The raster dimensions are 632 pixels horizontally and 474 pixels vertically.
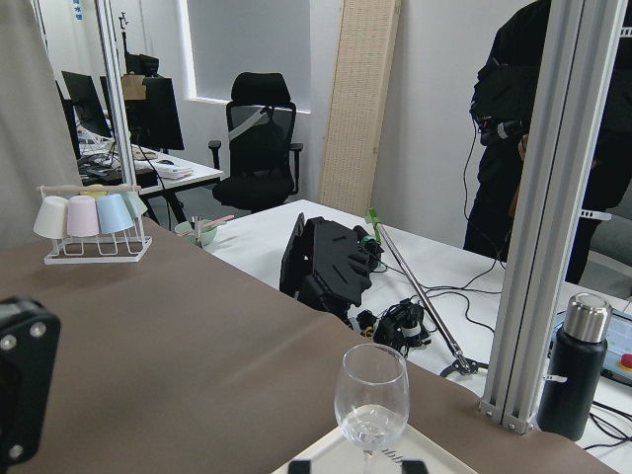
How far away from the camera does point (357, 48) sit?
2.713m

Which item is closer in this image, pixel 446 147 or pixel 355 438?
pixel 355 438

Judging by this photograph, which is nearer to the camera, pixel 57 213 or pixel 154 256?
pixel 57 213

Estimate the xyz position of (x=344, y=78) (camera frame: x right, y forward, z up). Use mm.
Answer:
(165, 2798, 963)

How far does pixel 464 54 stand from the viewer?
2.449 metres

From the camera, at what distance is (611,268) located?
6.659 ft

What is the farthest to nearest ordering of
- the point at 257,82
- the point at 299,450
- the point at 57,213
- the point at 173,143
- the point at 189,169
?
the point at 257,82
the point at 189,169
the point at 173,143
the point at 57,213
the point at 299,450

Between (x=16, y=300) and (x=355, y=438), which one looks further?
(x=355, y=438)

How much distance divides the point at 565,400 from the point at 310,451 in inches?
16.24

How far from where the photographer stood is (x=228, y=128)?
331.9 cm

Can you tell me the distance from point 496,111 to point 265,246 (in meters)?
0.766

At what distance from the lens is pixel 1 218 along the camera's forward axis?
5.352ft

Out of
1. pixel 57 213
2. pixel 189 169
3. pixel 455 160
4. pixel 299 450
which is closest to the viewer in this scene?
pixel 299 450

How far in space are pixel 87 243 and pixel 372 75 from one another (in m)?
2.011

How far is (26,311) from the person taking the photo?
0.172 meters

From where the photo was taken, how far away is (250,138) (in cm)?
328.1

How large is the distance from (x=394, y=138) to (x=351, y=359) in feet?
8.374

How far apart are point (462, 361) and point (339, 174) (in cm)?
214.1

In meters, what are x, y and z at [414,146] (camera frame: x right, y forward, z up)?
(0.594, 2.792, 0.544)

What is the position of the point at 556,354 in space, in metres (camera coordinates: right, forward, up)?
(0.369, 0.703, -0.183)

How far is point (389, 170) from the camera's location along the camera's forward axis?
295.7 cm

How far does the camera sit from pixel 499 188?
1.460 metres

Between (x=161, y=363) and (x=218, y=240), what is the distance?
0.759 meters
